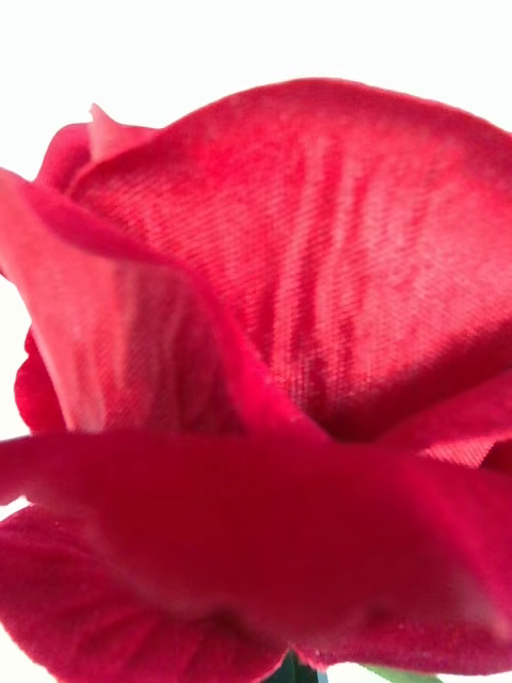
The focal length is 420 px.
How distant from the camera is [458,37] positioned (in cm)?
25.3

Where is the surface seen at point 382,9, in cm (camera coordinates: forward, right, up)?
(23.6, 7.5, 19.0)

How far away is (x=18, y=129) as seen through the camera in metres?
0.191

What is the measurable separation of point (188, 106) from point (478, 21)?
193 millimetres

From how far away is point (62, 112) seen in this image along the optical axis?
195 mm

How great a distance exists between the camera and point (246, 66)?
0.715 ft

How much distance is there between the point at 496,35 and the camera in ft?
0.853

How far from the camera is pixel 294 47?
0.224 m

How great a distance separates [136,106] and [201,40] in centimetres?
4.8

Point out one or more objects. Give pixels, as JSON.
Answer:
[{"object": "bloom", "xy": [267, 374]}]

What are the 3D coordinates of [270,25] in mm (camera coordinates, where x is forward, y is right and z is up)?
(219, 11, 168)

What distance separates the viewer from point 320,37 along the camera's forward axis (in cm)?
22.7

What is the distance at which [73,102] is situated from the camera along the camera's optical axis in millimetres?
196

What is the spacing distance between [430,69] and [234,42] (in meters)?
0.122

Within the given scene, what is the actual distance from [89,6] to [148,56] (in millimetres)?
32

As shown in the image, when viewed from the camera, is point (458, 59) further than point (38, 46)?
Yes
